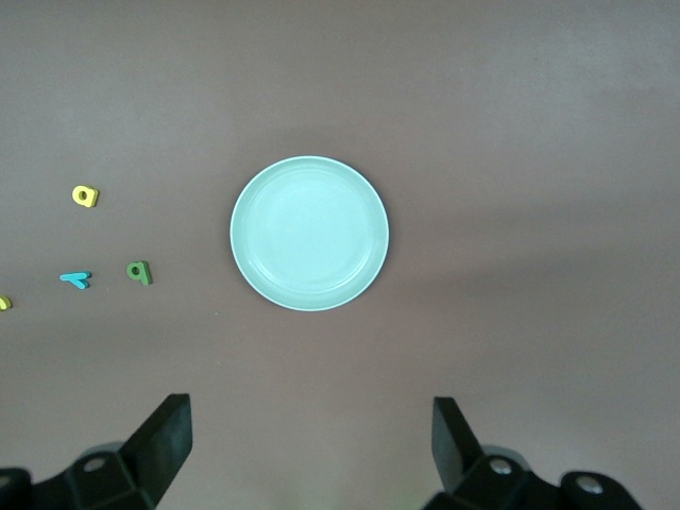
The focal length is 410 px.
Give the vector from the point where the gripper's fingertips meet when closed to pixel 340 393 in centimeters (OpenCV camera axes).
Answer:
(0.8, 14.0, 43.5)

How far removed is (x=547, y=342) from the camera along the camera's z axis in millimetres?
586

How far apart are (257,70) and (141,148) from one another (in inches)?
6.81

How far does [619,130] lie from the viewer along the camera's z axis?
0.519 metres

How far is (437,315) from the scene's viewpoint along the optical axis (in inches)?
22.53

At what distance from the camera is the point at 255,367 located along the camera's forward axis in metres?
0.585

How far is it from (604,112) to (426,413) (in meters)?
0.473

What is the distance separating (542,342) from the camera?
23.08 inches

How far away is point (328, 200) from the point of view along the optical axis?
0.526m

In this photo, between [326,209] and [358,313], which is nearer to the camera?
[326,209]

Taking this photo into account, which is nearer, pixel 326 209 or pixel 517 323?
pixel 326 209

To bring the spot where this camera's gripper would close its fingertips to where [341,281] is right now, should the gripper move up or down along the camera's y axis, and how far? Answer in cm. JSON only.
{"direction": "up", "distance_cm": 2.7}

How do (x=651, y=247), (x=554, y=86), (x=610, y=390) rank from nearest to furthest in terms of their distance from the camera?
(x=554, y=86) → (x=651, y=247) → (x=610, y=390)

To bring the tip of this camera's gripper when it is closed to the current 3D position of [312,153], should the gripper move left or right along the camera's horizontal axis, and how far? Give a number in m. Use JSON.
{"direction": "left", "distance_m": 0.027}

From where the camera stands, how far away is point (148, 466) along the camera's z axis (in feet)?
0.381

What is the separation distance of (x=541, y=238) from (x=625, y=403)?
297 millimetres

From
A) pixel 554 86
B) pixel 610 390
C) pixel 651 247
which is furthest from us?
pixel 610 390

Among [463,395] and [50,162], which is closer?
[50,162]

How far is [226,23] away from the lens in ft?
1.565

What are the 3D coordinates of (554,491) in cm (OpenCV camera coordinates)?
(5.2, 5.8, 10.1)

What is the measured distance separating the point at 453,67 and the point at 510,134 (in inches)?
4.34

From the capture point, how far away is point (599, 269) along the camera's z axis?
0.562 m

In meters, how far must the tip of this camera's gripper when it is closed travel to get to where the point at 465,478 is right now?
0.074

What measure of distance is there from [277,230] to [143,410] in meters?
0.339

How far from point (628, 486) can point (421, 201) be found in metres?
0.572

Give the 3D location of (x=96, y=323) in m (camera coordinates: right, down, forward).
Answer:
(-0.340, 0.092, 0.563)

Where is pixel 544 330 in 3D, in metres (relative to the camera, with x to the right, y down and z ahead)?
(0.287, 0.106, 0.582)
